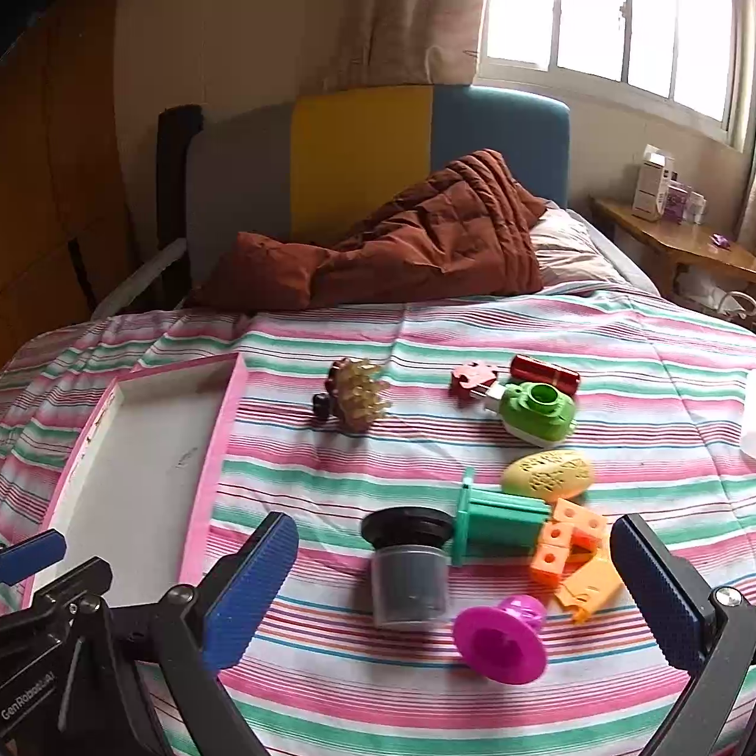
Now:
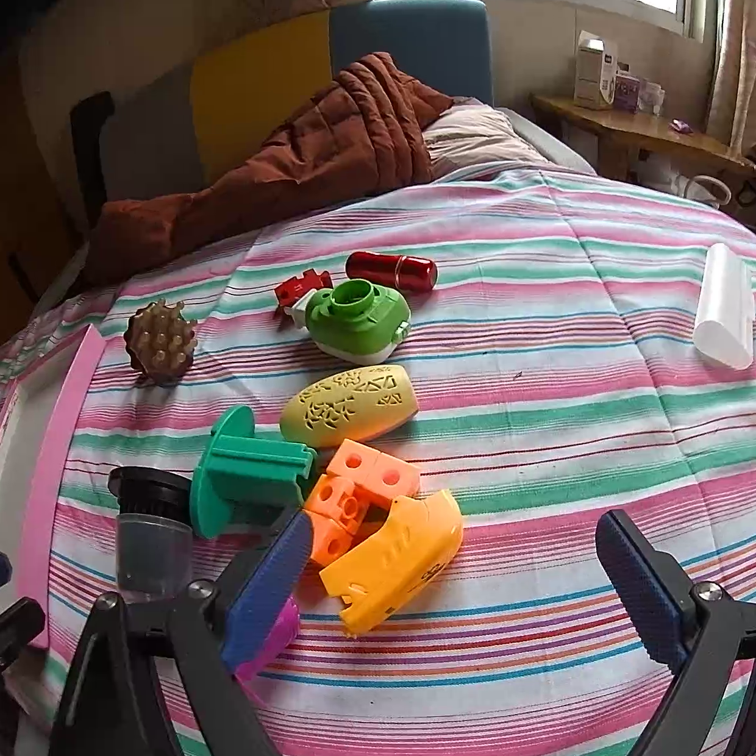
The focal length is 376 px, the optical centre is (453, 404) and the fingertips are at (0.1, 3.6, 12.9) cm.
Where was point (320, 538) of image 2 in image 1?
[560, 560]
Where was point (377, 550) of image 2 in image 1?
[605, 566]
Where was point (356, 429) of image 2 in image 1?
[562, 493]
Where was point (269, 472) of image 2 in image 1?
[524, 517]
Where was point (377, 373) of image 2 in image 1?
[570, 456]
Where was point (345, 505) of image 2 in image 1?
[566, 541]
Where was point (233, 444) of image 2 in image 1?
[488, 496]
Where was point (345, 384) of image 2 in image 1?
[553, 461]
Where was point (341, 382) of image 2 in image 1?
[549, 459]
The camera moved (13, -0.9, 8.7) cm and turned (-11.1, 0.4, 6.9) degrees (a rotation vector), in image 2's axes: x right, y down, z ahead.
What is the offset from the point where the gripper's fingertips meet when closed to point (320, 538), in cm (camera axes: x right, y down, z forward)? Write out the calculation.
Same point in image 1: (560, 560)
Lens distortion: too large to triangulate
Depth by eye ≈ 14.3 cm
Right of the camera ≈ -5.5 cm
Down from the camera ≈ 5.6 cm
Offset = (right, down, depth) - fingertips = (-5.5, 5.6, 14.3) - (0.1, 3.6, 12.9) = (-5.6, 2.0, 1.4) cm
Between the fingers? no
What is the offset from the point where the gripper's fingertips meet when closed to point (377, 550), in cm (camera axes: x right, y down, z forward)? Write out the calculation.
Same point in image 1: (605, 566)
Lens distortion: too large to triangulate
Depth by eye ≈ 13.7 cm
Right of the camera ≈ -3.0 cm
Down from the camera ≈ 5.7 cm
Offset = (right, down, depth) - fingertips = (-3.0, 5.7, 13.7) - (0.1, 3.6, 12.9) = (-3.1, 2.1, 0.8) cm
Between the fingers? no
